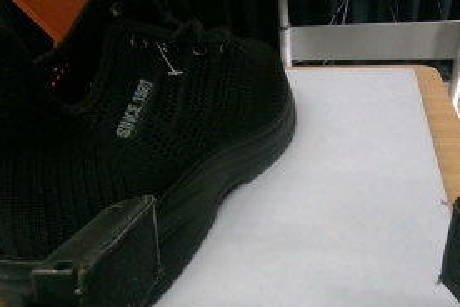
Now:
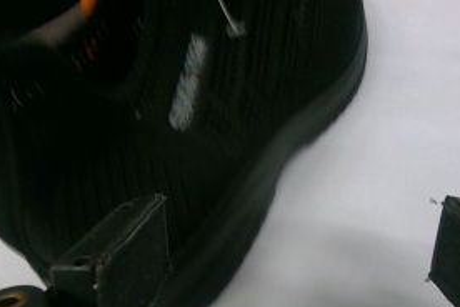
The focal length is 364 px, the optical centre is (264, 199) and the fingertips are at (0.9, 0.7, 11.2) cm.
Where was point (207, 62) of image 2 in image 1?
[152, 95]
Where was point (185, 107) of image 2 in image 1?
[131, 126]
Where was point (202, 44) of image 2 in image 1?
[148, 86]
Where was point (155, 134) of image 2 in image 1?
[103, 143]
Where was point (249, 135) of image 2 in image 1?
[187, 152]
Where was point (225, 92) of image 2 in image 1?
[166, 116]
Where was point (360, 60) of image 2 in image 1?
[288, 122]
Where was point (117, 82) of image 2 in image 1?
[73, 104]
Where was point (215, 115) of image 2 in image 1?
[157, 134]
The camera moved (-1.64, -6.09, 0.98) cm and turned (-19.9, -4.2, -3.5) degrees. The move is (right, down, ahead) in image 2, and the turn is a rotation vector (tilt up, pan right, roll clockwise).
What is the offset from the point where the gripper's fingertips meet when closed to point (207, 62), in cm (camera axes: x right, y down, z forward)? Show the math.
Match in image 1: (152, 95)
Lens distortion: small
Corrected for the turn = (152, 95) rotated by (19.9, 4.2, 3.5) degrees = (175, -67)
Shift in y = -67 - 62 = -129 px
Pixels from centre = -67 - 199 = -266 px
Depth = (focal length × move down - pixels from centre × move ahead) / shift = (364 × (-6.09) - (-266) × 0.98) / (-129) = (-2216.76 - (-260.68)) / (-129) = -1956.08 / (-129) = 15.2 cm
Right of the camera = (x - centre x) × depth / focal length = (207 - 264) × 15.2 / 364 = -2.4 cm
Down from the camera = (y - centre y) × depth / focal length = (62 - 199) × 15.2 / 364 = -5.7 cm
Offset = (right, down, depth) - fingertips = (-2.4, -5.7, 15.2) - (0.9, 0.7, 11.2) = (-3.3, -6.4, 4.0) cm
Between the fingers? no
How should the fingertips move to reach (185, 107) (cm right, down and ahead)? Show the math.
Match in image 1: (131, 126)
Lens distortion: small
Corrected for the turn = (131, 126) rotated by (19.9, 4.2, 3.5) degrees = (153, -27)
Shift in y = -27 - 107 = -134 px
Pixels from centre = -27 - 199 = -226 px
Depth = (focal length × move down - pixels from centre × move ahead) / shift = (364 × (-6.09) - (-226) × 0.98) / (-134) = (-2216.76 - (-221.48)) / (-134) = -1995.28 / (-134) = 14.9 cm
Right of the camera = (x - centre x) × depth / focal length = (185 - 264) × 14.9 / 364 = -3.2 cm
Down from the camera = (y - centre y) × depth / focal length = (107 - 199) × 14.9 / 364 = -3.8 cm
Offset = (right, down, depth) - fingertips = (-3.2, -3.8, 14.9) - (0.9, 0.7, 11.2) = (-4.1, -4.5, 3.7) cm
Between the fingers? no
